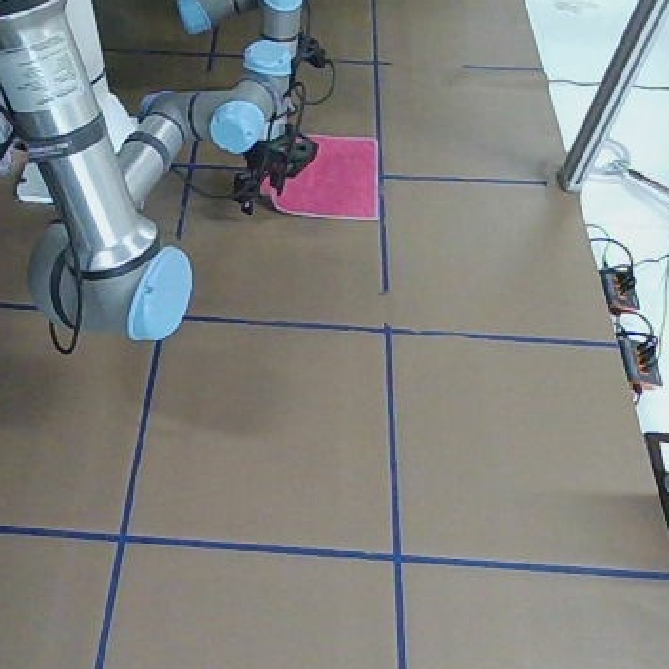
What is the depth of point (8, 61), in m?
0.669
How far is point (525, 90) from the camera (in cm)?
163.1
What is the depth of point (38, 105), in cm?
69.3
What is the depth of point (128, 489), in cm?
106.3
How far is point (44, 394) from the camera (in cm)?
115.9
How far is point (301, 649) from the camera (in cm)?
93.5
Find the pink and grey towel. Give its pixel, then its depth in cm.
(341, 179), 144.8 cm
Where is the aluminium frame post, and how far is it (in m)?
(607, 105), 1.263 m
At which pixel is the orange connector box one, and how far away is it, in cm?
(620, 286), 137.0 cm
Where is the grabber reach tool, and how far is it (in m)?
(611, 158), 1.627 m
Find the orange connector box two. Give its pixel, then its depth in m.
(637, 348), 1.293 m
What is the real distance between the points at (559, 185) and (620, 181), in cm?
27.9
